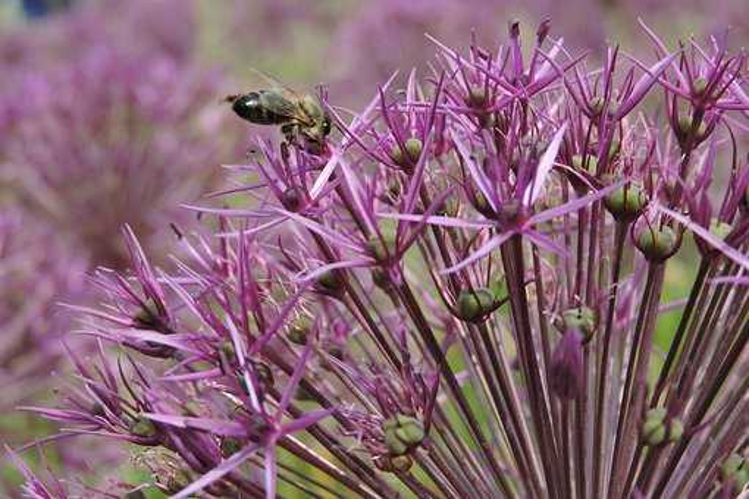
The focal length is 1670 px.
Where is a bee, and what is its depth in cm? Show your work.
Pixel: (285, 113)
Endpoints: (228, 96), (329, 129)
Size in pixels = √((329 - 228)² + (129 - 96)²) = 106 px
Physical size ≈ 1.4 cm
Distance = focal length × physical size / size in pixels = 1670 × 1.4 / 106 = 22.1 cm
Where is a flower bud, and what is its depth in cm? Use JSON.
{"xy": [567, 366], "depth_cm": 18.4}
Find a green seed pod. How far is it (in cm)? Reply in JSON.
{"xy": [626, 203], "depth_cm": 19.7}
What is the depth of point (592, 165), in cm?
20.0
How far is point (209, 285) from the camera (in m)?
0.204
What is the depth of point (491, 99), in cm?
20.2
